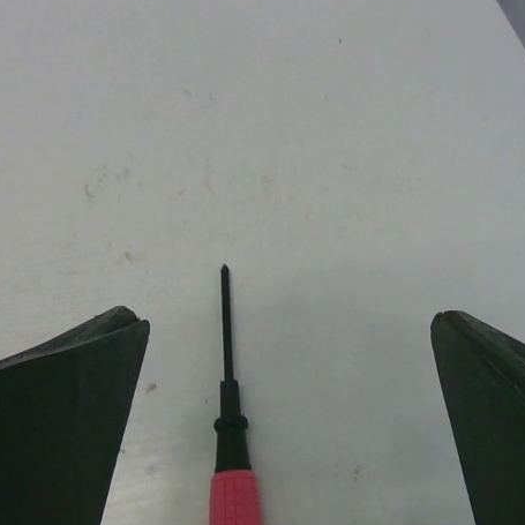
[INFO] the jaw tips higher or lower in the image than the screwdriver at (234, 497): Higher
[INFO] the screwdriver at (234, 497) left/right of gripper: Left
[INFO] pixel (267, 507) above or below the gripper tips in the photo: Below
